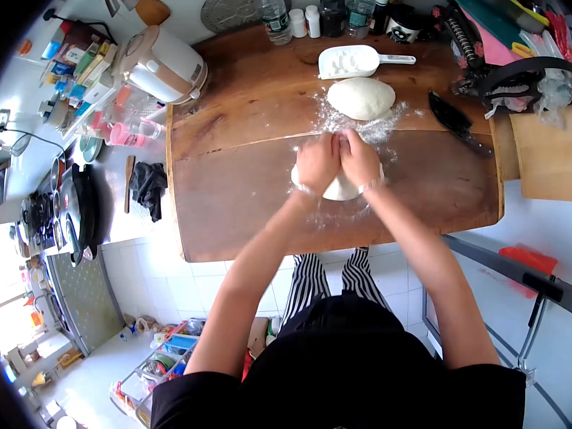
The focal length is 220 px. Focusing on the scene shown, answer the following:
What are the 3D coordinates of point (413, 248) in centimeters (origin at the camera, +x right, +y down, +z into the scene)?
(19.3, 5.1, 29.0)

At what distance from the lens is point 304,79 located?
47.9 cm

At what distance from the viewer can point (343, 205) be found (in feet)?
1.593

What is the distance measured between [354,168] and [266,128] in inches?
10.30

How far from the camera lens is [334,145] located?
374mm

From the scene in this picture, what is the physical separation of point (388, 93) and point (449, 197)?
0.989 ft

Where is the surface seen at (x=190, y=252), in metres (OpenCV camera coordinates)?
(-0.270, 0.105, 0.567)

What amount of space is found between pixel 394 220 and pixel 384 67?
433 millimetres

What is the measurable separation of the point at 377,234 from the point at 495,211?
39.2 cm

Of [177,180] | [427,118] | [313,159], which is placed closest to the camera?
[313,159]

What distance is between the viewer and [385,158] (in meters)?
0.467

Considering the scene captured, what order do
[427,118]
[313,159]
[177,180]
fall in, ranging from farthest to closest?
[177,180] → [427,118] → [313,159]

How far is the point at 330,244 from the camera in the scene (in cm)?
51.2

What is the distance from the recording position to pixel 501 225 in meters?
0.689

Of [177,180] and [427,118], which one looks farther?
[177,180]

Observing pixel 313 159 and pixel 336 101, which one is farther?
pixel 336 101

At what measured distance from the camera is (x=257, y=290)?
33.0cm

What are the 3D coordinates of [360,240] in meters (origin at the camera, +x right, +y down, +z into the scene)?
(0.178, 0.063, 0.501)

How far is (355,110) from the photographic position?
1.409 feet

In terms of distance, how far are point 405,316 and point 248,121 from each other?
1.499 meters

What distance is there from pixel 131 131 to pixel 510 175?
128.5cm

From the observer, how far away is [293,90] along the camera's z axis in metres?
0.486
